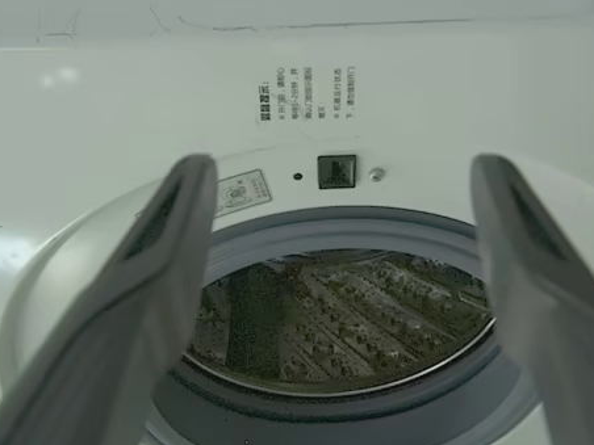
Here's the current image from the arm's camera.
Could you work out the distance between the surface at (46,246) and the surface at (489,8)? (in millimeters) About 269 millimeters
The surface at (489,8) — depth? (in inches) About 11.4 inches
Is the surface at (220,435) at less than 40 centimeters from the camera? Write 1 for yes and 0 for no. 0
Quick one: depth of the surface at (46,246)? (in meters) About 0.372 meters
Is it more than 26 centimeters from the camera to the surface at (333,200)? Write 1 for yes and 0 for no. 1
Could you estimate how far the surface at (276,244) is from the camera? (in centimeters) About 40.0 centimeters
